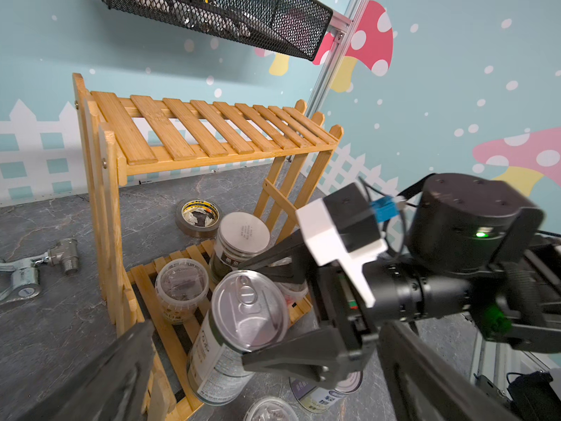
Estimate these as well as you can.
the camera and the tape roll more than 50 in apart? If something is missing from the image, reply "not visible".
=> no
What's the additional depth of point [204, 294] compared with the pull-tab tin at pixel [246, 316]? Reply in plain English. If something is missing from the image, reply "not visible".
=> In this image, point [204, 294] is behind the pull-tab tin at pixel [246, 316] by roughly 4.3 in.
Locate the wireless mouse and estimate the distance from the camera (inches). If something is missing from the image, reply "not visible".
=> not visible
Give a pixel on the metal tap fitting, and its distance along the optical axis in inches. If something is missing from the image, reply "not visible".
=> [22, 278], 11.2 in
